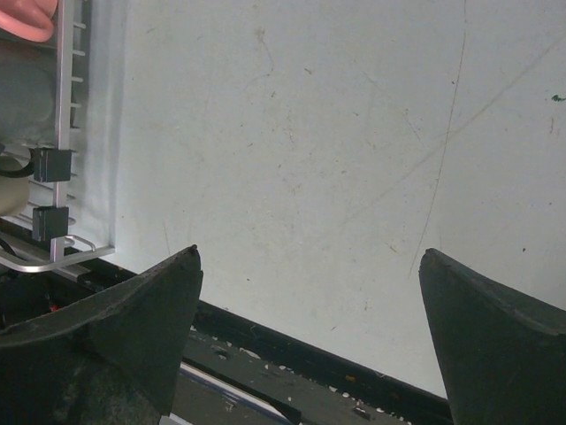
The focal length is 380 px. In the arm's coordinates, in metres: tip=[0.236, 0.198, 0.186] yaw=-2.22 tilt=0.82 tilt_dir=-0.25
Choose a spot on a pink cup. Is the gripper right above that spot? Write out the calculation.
Pink cup: at (22, 17)
Where the gripper would land: (396, 202)
Error right in the image ≈ -0.299 m
Error up in the image ≈ 0.154 m
Image right, in the arm's axes = (cos(yaw), sin(yaw)) = (cos(-2.22), sin(-2.22)) = (-0.605, -0.797)
Image up, in the arm's axes = (-sin(yaw), cos(yaw)) = (0.797, -0.605)
Move = error right × image right + error up × image up = -0.299 × (-0.605, -0.797) + 0.154 × (0.797, -0.605) = (0.304, 0.145) m
New position = tip + move = (0.236, 0.198) + (0.304, 0.145) = (0.540, 0.343) m
Length of the move = √(0.304² + 0.145²) = 0.337 m
Lined up (within 0.02 m)? 0.337 ≥ 0.02, so no
